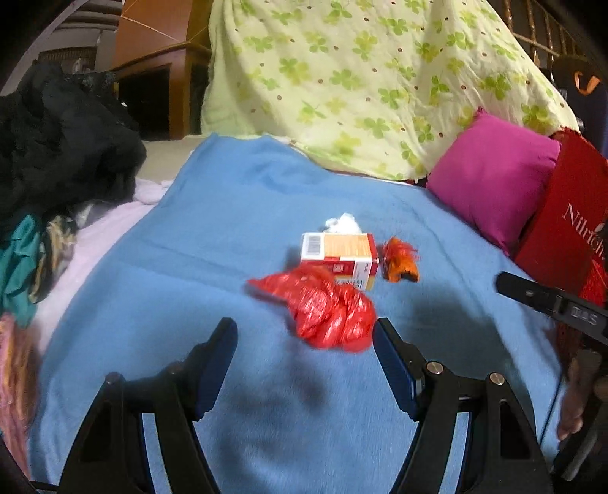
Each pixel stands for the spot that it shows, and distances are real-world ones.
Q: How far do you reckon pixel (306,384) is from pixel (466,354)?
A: 173 mm
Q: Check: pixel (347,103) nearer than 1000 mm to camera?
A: yes
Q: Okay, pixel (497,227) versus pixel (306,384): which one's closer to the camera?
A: pixel (306,384)
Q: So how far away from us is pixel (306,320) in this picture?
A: 191 mm
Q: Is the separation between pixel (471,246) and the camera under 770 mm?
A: yes
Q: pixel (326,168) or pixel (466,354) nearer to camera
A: pixel (466,354)
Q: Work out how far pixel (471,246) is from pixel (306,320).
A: 386 mm
